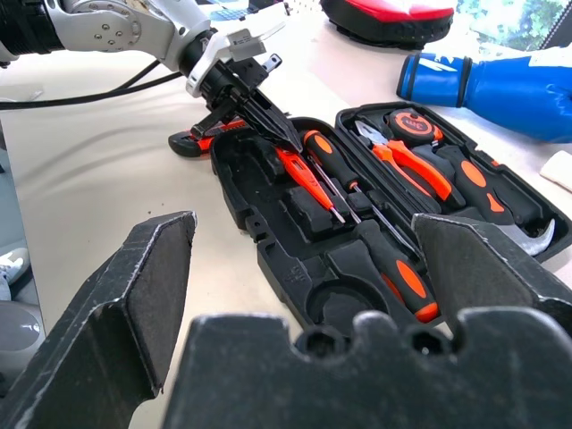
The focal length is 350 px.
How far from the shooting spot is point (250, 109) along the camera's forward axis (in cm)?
32.1

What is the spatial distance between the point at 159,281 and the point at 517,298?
0.067 metres

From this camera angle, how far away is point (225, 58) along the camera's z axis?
0.296 metres

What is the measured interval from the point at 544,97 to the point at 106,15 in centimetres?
45.1

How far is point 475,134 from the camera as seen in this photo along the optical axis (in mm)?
433

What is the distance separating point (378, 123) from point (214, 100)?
0.193 metres

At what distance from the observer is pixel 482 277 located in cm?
7.0

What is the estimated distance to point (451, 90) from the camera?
0.446m

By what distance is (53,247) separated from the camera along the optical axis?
0.865 feet

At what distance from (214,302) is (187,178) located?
13.4cm

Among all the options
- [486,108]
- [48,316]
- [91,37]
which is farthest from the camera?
[486,108]

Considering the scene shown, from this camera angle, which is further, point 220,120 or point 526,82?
point 526,82

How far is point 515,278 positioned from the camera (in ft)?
0.205

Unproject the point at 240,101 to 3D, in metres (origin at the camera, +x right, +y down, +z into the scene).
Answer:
(-0.035, -0.099, 0.315)

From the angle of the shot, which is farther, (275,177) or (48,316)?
(275,177)

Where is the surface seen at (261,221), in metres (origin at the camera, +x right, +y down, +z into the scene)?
(-0.015, 0.007, 0.279)

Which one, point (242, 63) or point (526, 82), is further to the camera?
point (526, 82)

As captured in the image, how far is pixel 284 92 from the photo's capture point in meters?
0.456

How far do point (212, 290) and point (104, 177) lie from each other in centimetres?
15.7

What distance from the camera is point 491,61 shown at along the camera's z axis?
438 millimetres

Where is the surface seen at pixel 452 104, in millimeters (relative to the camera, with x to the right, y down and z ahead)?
(223, -140, 455)

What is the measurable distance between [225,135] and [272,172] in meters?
0.061

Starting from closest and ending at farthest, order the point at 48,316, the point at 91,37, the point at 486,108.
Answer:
the point at 48,316 → the point at 91,37 → the point at 486,108
